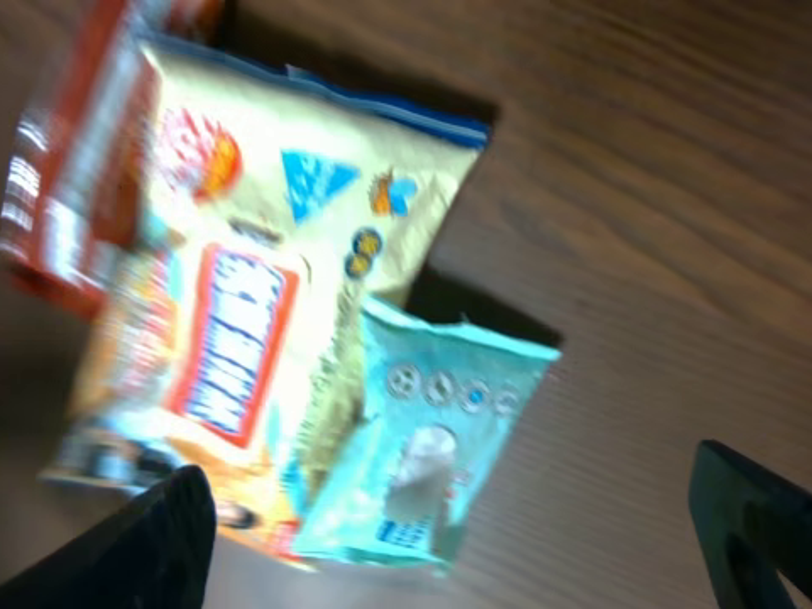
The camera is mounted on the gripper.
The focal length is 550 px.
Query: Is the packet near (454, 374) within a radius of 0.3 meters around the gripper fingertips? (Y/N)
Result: Y
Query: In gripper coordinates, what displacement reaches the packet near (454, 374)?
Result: 0.006 meters to the right / 0.047 meters down / 0.117 meters forward
